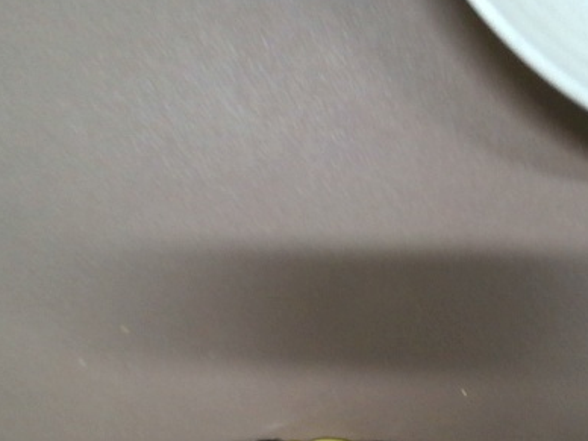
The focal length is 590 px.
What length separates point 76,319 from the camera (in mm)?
160

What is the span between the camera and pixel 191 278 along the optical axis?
0.514 ft

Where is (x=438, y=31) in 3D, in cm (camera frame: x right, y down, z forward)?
(3.7, -4.8, 14.8)

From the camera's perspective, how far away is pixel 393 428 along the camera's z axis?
153 mm

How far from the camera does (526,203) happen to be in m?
0.147

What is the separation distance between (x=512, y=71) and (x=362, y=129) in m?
0.041

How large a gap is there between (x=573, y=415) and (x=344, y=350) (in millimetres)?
65

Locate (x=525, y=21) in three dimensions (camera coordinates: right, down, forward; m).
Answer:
(0.052, -0.044, 0.128)

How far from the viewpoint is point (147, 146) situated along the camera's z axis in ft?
0.514

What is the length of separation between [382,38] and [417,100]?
0.018 m

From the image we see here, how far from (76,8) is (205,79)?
37 mm

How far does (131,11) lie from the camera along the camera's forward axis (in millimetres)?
156

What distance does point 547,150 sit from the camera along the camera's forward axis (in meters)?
0.147

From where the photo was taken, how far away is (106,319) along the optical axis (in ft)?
0.522

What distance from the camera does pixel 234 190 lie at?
0.155m

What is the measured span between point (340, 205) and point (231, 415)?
63 mm

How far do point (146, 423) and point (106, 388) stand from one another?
0.014 metres

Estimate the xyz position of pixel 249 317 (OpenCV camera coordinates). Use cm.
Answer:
(-1.1, 2.6, 15.6)
